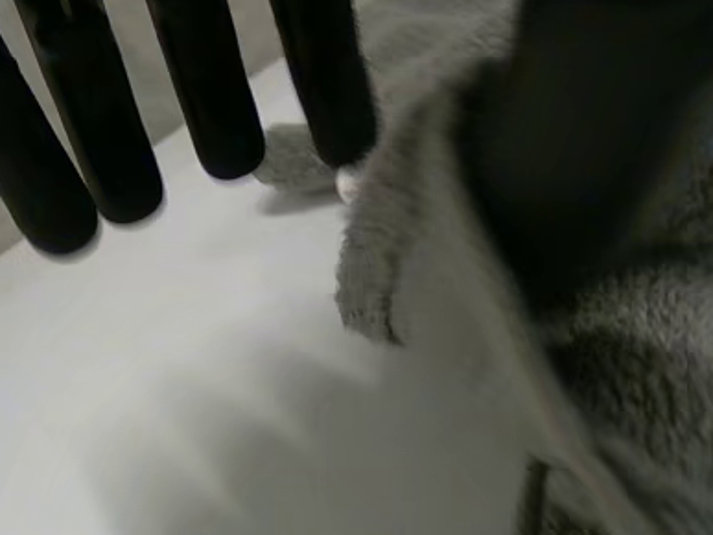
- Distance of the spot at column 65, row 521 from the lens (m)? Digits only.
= 0.296
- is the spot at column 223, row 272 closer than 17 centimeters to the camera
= no
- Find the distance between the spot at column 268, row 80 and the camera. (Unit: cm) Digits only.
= 67.0
